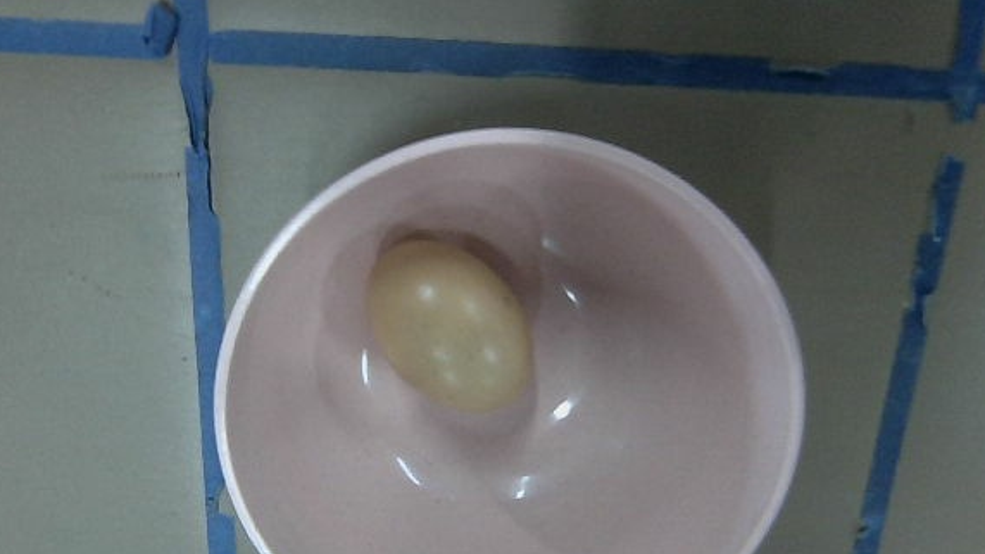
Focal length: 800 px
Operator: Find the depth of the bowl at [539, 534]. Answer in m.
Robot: Somewhere near 0.259m.
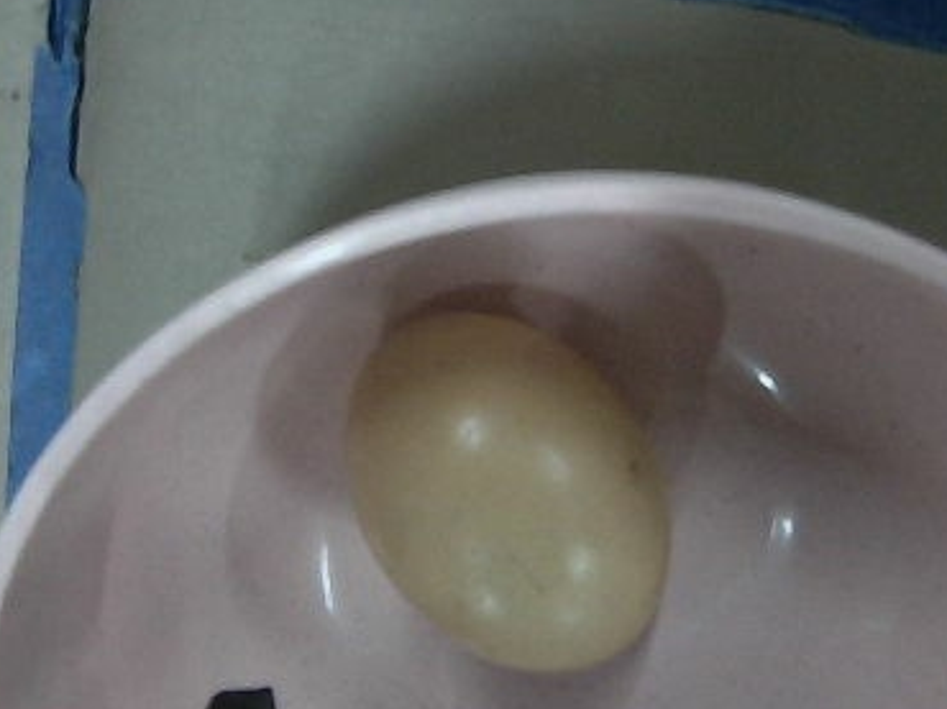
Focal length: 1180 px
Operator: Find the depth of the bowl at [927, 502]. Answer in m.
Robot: Somewhere near 0.179m.
